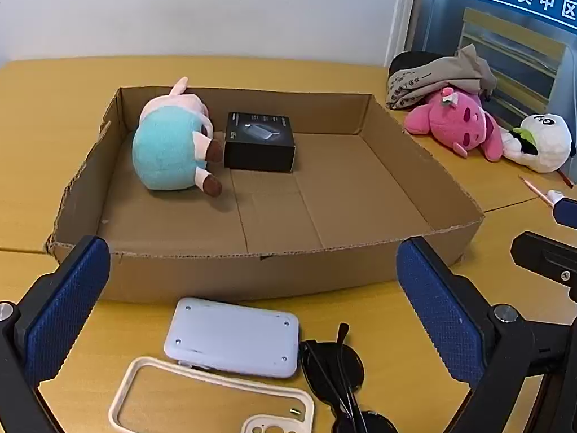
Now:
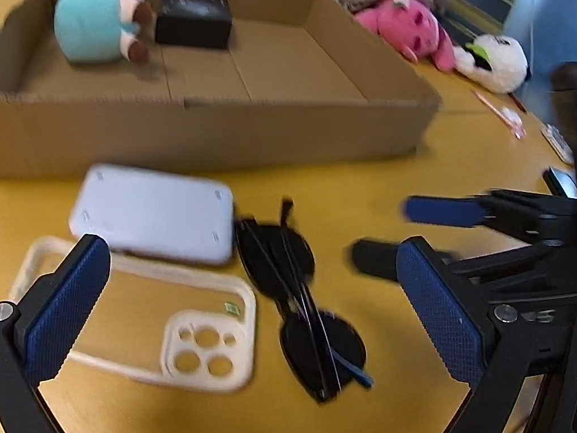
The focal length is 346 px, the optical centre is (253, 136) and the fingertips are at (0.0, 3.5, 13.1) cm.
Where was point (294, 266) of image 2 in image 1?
[345, 377]
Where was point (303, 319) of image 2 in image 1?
[349, 419]
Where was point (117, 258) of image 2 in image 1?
[202, 372]
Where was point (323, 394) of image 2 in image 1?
out of view
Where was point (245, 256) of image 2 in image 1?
[307, 371]
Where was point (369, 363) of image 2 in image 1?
out of view
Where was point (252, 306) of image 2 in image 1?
[311, 410]
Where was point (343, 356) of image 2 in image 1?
out of view
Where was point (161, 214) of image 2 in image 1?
[239, 339]
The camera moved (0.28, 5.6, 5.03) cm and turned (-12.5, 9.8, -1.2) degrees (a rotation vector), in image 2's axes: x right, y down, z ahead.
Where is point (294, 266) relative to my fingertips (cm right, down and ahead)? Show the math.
Same point in image 1: (345, 377)
Lens distortion: too large to triangulate
Depth by eye ~ 20.9 cm
Right of the camera ~ 2.6 cm
Down from the camera ~ 8.3 cm
From the fingertips = (right, down, depth) - fingertips = (2.6, 8.3, 20.9) - (0.0, 3.5, 13.1) = (2.6, 4.8, 7.8) cm
Would closing now pinch that exact spot? no
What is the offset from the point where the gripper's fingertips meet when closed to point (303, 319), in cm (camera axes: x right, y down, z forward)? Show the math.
Same point in image 1: (349, 419)
Lens distortion: too large to triangulate
Depth by eye ~ 18.3 cm
Right of the camera ~ 3.0 cm
Down from the camera ~ 10.9 cm
From the fingertips = (right, down, depth) - fingertips = (3.0, 10.9, 18.3) - (0.0, 3.5, 13.1) = (3.0, 7.4, 5.2) cm
Would closing now pinch that exact spot? no
